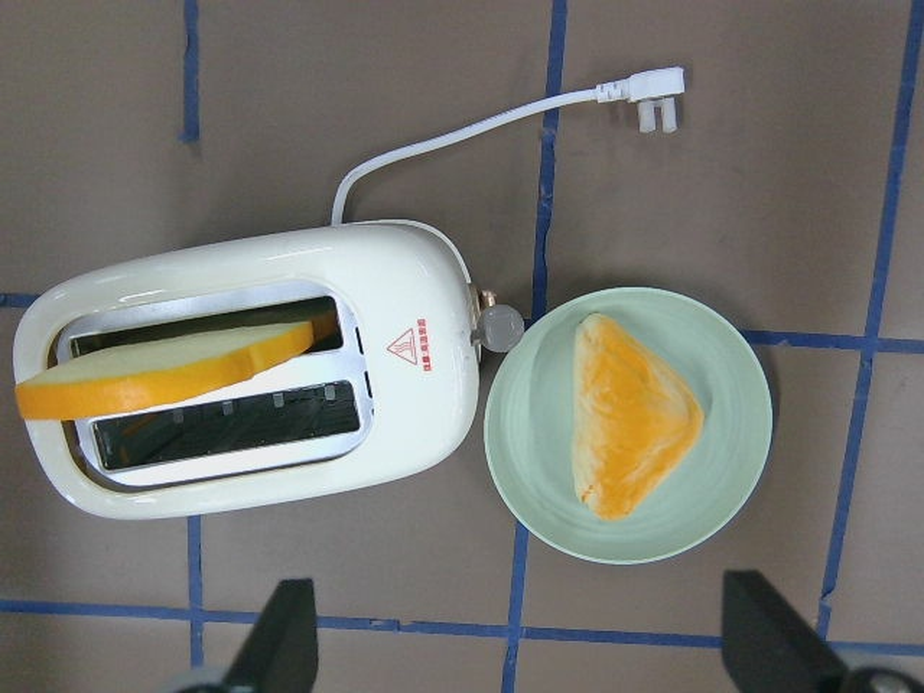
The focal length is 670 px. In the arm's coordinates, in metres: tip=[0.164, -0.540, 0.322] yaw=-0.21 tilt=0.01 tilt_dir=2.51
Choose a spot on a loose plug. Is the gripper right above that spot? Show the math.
Loose plug: at (651, 103)
Spot straight below the gripper: (486, 378)
Gap right in the picture ≈ 0.109 m
Gap up in the picture ≈ 0.183 m
Picture right, in the arm's axes = (cos(yaw), sin(yaw)) = (cos(-0.21), sin(-0.21)) = (0.978, -0.208)
Picture up, in the arm's axes = (-sin(yaw), cos(yaw)) = (0.208, 0.978)
Move = gap right · picture right + gap up · picture up = 0.109 · (0.978, -0.208) + 0.183 · (0.208, 0.978) = (0.145, 0.156) m
Goal = tip + move = (0.164, -0.540) + (0.145, 0.156) = (0.309, -0.384) m
Distance to move = √(0.145² + 0.156²) = 0.213 m
Lined up (within 0.02 m)? 0.213 ≥ 0.02, so no
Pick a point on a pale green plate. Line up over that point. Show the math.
Pale green plate: at (722, 497)
Spot straight below the gripper: (486, 378)
Gap right in the picture ≈ 0.169 m
Gap up in the picture ≈ -0.090 m
Picture right, in the arm's axes = (cos(yaw), sin(yaw)) = (cos(-0.21), sin(-0.21)) = (0.978, -0.208)
Picture up, in the arm's axes = (-sin(yaw), cos(yaw)) = (0.208, 0.978)
Move = gap right · picture right + gap up · picture up = 0.169 · (0.978, -0.208) + (-0.090) · (0.208, 0.978) = (0.147, -0.123) m
Goal = tip + move = (0.164, -0.540) + (0.147, -0.123) = (0.311, -0.663) m
Distance to move = √(0.147² + (-0.123)²) = 0.192 m
Lined up before the move (within 0.02 m)? 0.192 ≥ 0.02, so no
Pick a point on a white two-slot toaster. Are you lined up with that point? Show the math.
White two-slot toaster: at (244, 275)
Spot straight below the gripper: (486, 378)
Gap right in the picture ≈ -0.115 m
Gap up in the picture ≈ 0.077 m
Picture right, in the arm's axes = (cos(yaw), sin(yaw)) = (cos(-0.21), sin(-0.21)) = (0.978, -0.208)
Picture up, in the arm's axes = (-sin(yaw), cos(yaw)) = (0.208, 0.978)
Move = gap right · picture right + gap up · picture up = -0.115 · (0.978, -0.208) + 0.077 · (0.208, 0.978) = (-0.096, 0.099) m
Goal = tip + move = (0.164, -0.540) + (-0.096, 0.099) = (0.068, -0.441) m
Distance to move = √((-0.096)² + 0.099²) = 0.138 m
Lined up (within 0.02 m)? 0.138 ≥ 0.02, so no
